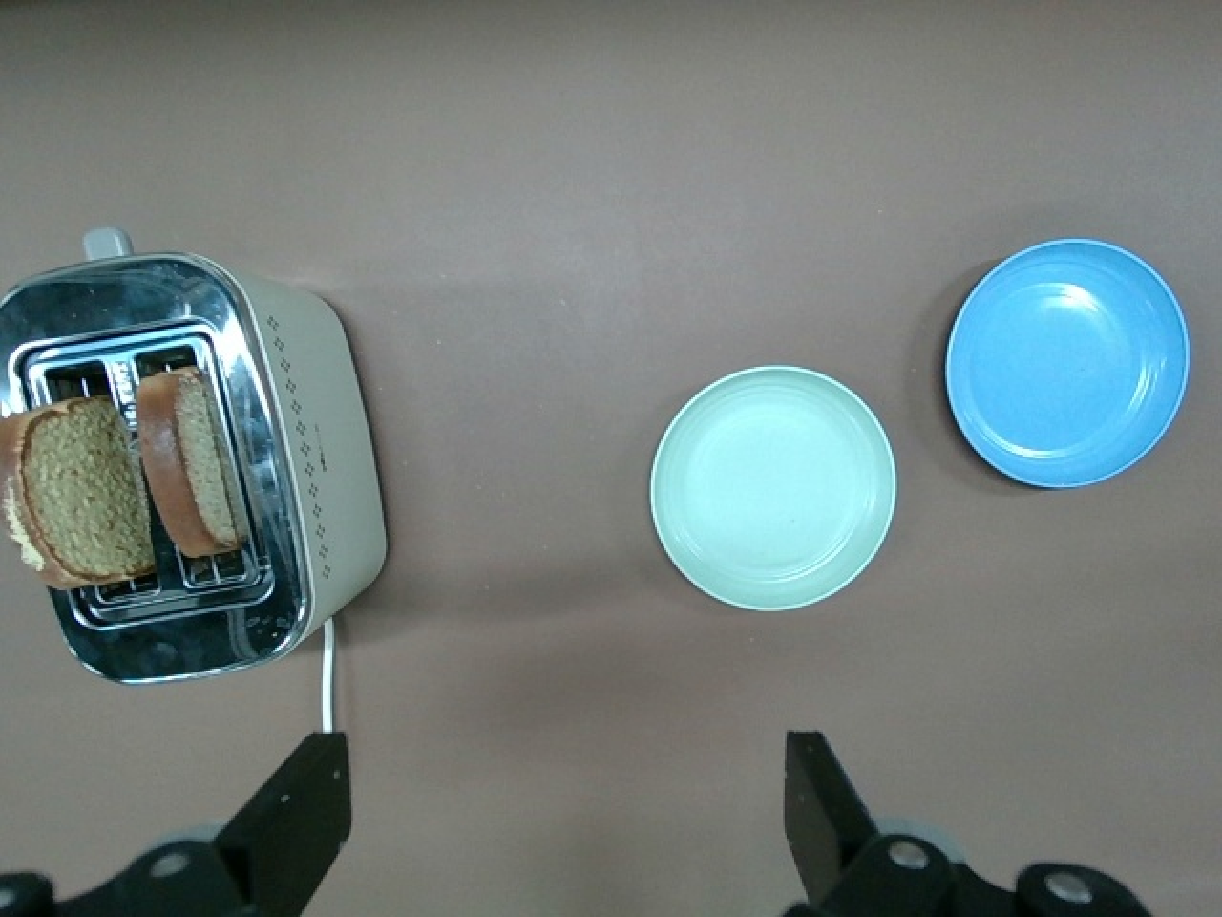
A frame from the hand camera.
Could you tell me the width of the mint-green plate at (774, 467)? 19.8 centimetres.
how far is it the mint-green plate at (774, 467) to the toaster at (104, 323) 47.1 centimetres.
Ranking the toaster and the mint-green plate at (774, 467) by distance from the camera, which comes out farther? The mint-green plate.
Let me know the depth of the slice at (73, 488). 40.4 centimetres.
